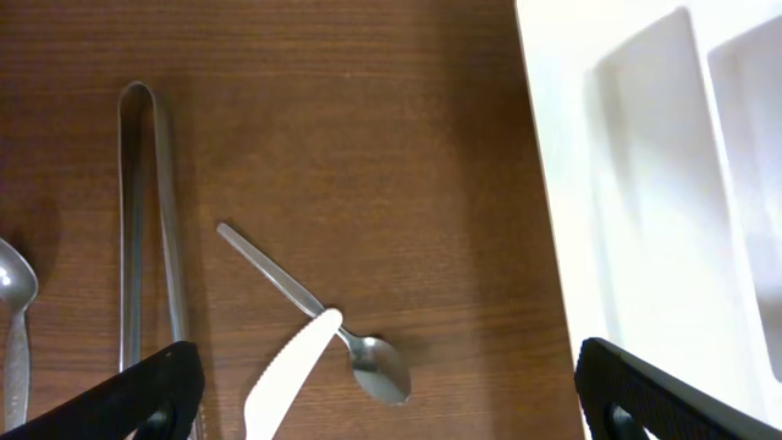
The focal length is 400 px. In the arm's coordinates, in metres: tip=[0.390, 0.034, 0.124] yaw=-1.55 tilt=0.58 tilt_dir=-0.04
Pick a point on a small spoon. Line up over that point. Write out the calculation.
Small spoon: at (310, 304)
Where the gripper would land: (381, 308)
Gap right in the picture ~ -0.040 m
Gap up in the picture ~ 0.002 m
Picture right, in the arm's axes = (cos(yaw), sin(yaw)) = (cos(-1.55), sin(-1.55)) = (0.021, -1.000)
Picture up, in the arm's axes = (-sin(yaw), cos(yaw)) = (1.000, 0.021)
Move = gap right * picture right + gap up * picture up = -0.040 * (0.021, -1.000) + 0.002 * (1.000, 0.021) = (0.001, 0.040) m
Target = tip + move = (0.390, 0.034) + (0.001, 0.040) = (0.391, 0.074) m
Length of the move = sqrt(0.001**2 + 0.040**2) = 0.040 m
Lined up already (within 0.02 m)? 0.040 >= 0.02, so no
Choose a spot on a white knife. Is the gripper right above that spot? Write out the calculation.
White knife: at (284, 379)
Where the gripper would land: (381, 308)
Gap right in the picture ~ -0.054 m
Gap up in the picture ~ -0.039 m
Picture right, in the arm's axes = (cos(yaw), sin(yaw)) = (cos(-1.55), sin(-1.55)) = (0.021, -1.000)
Picture up, in the arm's axes = (-sin(yaw), cos(yaw)) = (1.000, 0.021)
Move = gap right * picture right + gap up * picture up = -0.054 * (0.021, -1.000) + (-0.039) * (1.000, 0.021) = (-0.040, 0.053) m
Target = tip + move = (0.390, 0.034) + (-0.040, 0.053) = (0.350, 0.087) m
Length of the move = sqrt((-0.040)**2 + 0.053**2) = 0.066 m
Lined up (within 0.02 m)? 0.066 >= 0.02, so no
